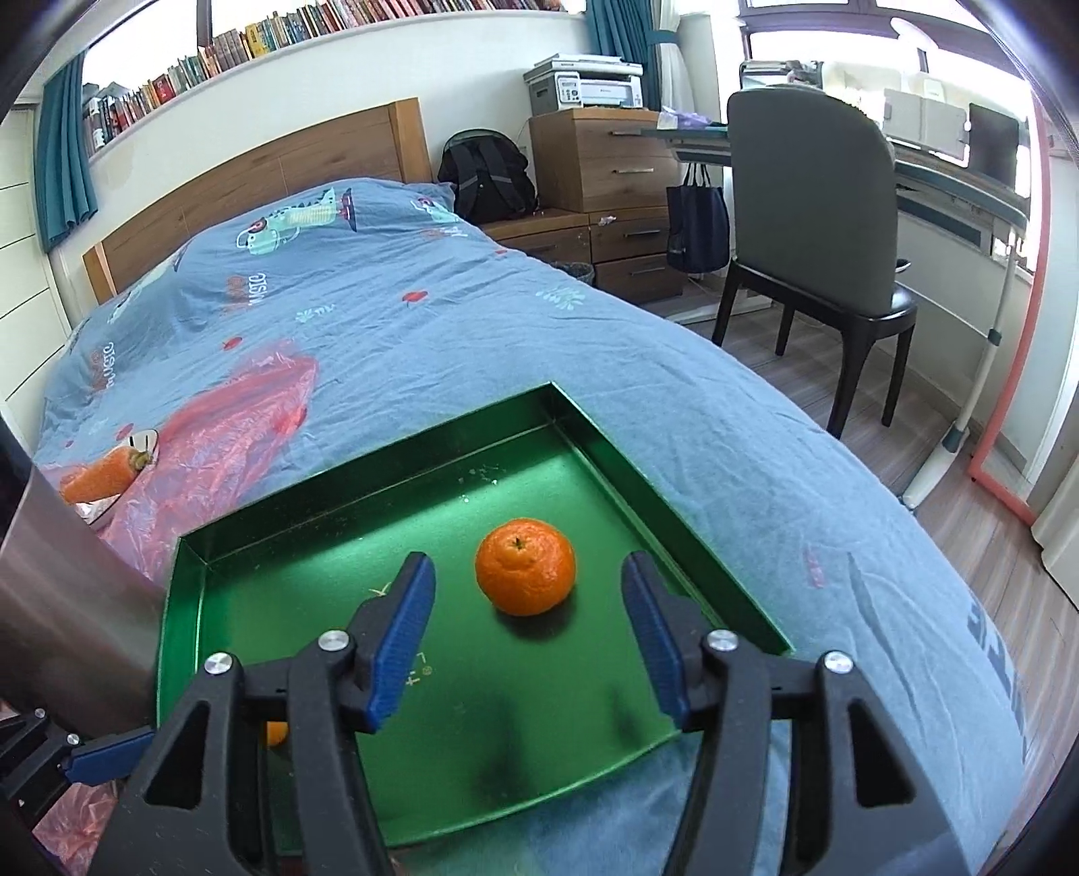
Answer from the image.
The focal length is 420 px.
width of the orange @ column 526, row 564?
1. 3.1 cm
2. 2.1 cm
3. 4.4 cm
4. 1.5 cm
3
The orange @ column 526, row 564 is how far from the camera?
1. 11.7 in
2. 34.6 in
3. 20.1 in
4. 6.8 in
4
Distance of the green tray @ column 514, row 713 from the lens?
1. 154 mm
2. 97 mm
1
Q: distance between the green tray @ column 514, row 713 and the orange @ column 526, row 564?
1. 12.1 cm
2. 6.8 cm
2
